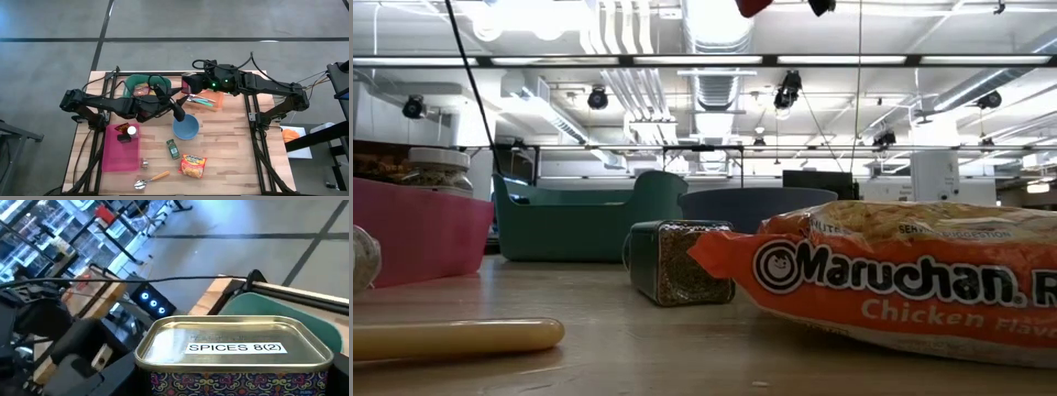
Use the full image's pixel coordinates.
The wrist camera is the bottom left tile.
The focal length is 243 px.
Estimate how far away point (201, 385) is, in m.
0.08
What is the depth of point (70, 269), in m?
2.88
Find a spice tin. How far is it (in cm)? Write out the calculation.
Location: (233, 374)
Endpoints: (150, 381), (326, 381)
Apparent size = 326 − 150 = 176 px
Actual size ≈ 5.6 cm
Depth = focal length × actual size / apparent size = 243 × 5.6 / 176 = 7.7 cm
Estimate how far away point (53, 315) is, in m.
0.46
